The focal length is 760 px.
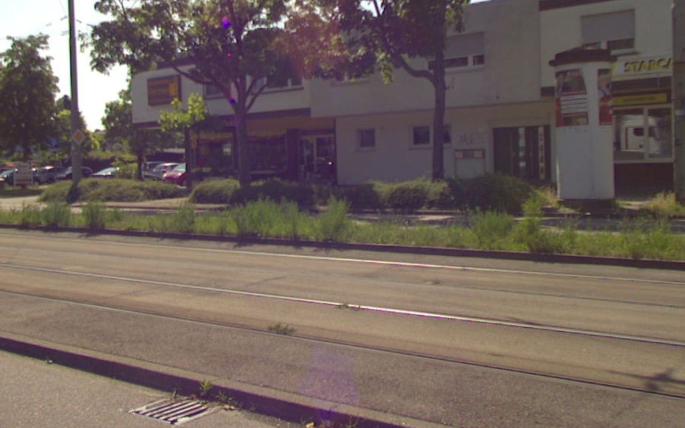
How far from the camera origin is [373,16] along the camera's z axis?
74.6 feet

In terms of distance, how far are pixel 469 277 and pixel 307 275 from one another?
2061mm

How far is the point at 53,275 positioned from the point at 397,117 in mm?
24776

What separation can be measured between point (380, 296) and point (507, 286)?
162cm

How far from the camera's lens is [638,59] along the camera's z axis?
1049 inches

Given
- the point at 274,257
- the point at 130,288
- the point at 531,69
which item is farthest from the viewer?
the point at 531,69

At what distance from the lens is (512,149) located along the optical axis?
3163 centimetres

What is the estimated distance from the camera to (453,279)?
9620mm

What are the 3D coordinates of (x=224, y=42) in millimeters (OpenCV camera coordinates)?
(-4487, -6316, 28341)

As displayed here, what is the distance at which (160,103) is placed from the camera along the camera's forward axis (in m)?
39.0

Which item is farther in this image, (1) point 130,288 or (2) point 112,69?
(2) point 112,69

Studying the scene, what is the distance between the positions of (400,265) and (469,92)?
20.0 metres

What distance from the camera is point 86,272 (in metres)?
10.6

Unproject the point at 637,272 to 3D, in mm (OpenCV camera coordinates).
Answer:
(3485, 665, 9814)

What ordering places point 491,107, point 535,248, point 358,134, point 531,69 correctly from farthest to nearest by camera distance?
point 358,134
point 491,107
point 531,69
point 535,248

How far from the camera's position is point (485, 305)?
7.88 metres

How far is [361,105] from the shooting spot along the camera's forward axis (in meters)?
32.4

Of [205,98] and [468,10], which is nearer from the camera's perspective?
[468,10]

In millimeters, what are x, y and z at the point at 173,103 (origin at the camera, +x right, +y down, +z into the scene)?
(-8690, -5516, 38314)

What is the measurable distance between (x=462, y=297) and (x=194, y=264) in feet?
15.7

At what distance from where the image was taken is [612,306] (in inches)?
305

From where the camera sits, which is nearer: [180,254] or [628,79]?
[180,254]

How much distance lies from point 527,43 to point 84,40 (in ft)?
53.4
